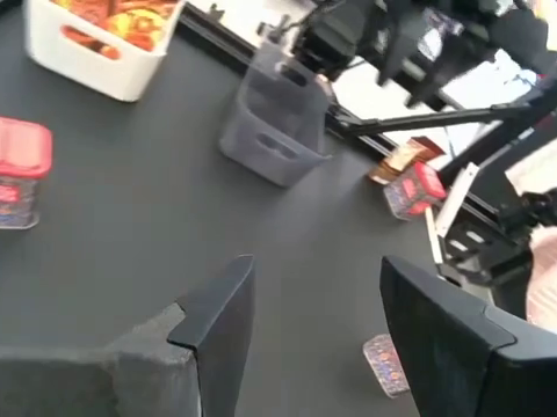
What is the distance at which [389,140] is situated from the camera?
775 millimetres

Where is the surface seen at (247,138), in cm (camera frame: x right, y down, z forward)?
(-3.8, -8.8, 47.2)

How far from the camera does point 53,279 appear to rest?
308 millimetres

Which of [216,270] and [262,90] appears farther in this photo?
[262,90]

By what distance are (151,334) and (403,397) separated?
1.517 ft

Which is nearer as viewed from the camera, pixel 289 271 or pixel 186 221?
pixel 186 221

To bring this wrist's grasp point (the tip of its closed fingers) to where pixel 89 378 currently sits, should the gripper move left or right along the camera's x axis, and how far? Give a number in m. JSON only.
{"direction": "left", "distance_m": 0.029}

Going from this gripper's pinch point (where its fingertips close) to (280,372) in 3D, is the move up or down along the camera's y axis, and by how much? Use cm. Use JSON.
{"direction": "down", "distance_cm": 14.4}

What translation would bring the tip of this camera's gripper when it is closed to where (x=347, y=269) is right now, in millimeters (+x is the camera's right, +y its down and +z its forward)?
(83, 63, 404)

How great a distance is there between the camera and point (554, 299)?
1.884 meters

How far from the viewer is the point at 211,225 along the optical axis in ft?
1.405

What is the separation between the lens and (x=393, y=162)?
644 mm

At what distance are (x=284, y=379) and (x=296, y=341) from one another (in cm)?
4.4

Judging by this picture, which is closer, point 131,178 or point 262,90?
point 131,178

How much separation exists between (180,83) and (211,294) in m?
0.515

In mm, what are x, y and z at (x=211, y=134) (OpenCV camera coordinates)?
(-91, -100, 514)

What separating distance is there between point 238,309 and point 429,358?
4.2 centimetres

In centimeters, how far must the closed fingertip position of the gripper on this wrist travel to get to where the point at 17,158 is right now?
25.0

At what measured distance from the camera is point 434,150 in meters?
0.622

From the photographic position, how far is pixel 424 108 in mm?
1062

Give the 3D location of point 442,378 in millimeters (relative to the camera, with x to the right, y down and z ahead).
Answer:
(33, 34, 73)

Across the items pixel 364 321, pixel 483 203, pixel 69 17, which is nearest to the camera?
pixel 69 17

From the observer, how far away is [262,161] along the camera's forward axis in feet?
1.628

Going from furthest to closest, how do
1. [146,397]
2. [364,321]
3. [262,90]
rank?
[262,90] → [364,321] → [146,397]

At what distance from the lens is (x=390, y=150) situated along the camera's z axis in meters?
0.774

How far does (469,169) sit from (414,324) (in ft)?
2.357

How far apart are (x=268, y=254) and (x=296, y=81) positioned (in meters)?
0.315
